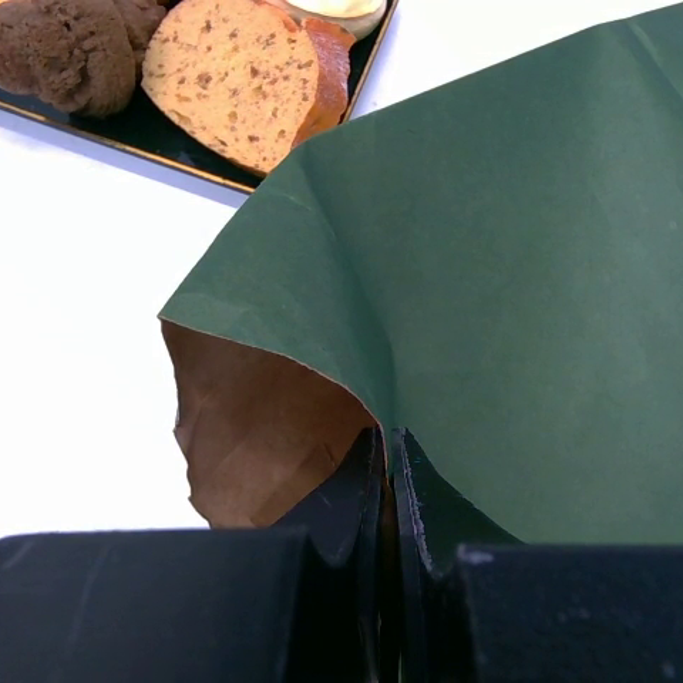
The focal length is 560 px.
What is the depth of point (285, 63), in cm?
28.8
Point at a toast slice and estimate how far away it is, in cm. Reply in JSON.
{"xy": [252, 81], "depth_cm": 29.5}
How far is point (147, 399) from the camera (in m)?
0.301
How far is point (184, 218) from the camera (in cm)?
32.4
